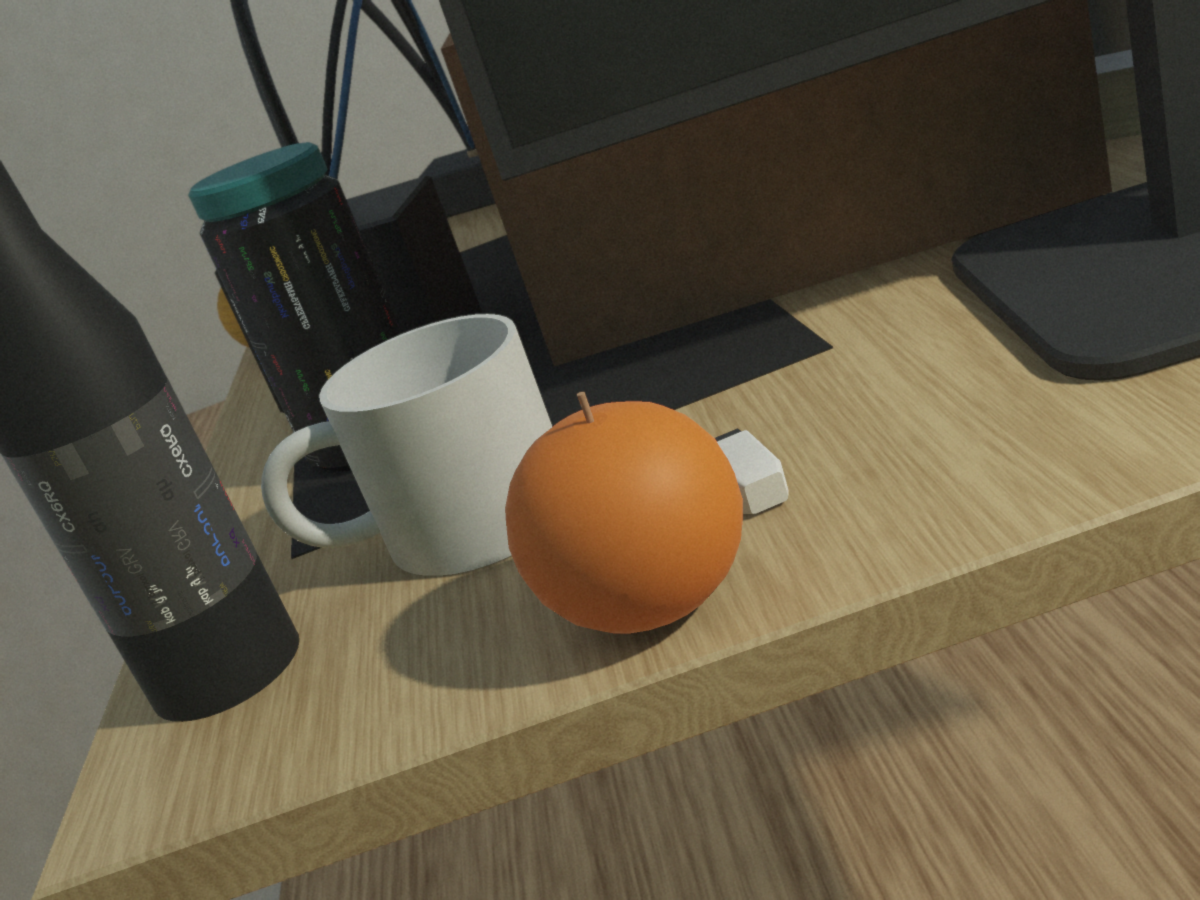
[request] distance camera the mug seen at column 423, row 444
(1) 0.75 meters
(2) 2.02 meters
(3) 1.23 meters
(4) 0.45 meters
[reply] 4
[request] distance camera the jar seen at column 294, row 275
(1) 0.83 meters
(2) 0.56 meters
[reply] 2
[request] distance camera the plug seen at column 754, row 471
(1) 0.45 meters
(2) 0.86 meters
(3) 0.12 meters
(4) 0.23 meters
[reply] 1
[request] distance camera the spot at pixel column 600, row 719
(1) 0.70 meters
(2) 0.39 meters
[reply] 2
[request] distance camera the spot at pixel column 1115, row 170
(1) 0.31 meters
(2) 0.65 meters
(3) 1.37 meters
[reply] 2
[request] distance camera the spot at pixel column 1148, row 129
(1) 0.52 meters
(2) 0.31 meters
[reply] 1
